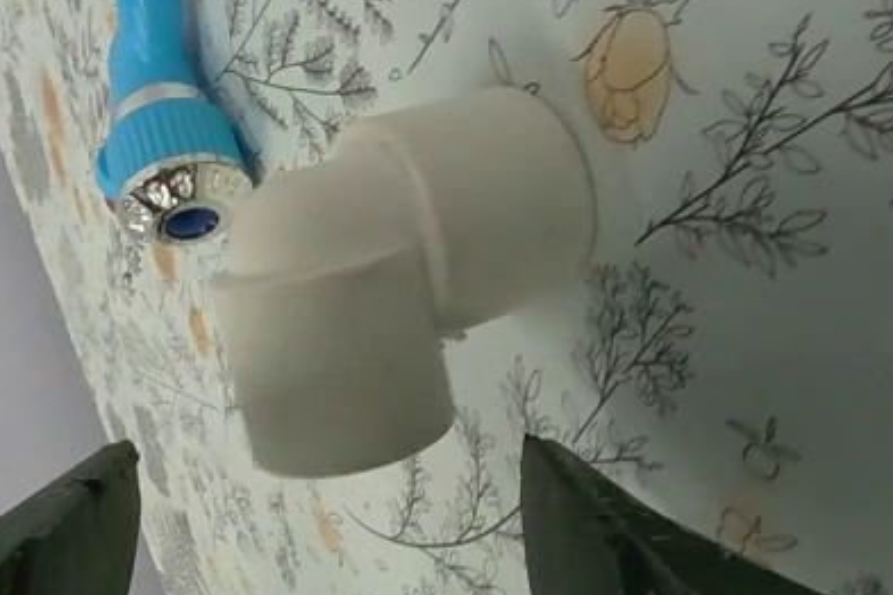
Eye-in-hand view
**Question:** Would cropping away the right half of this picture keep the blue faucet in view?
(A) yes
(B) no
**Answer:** (A)

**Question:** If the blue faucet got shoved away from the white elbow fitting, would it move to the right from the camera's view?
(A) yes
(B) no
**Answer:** (B)

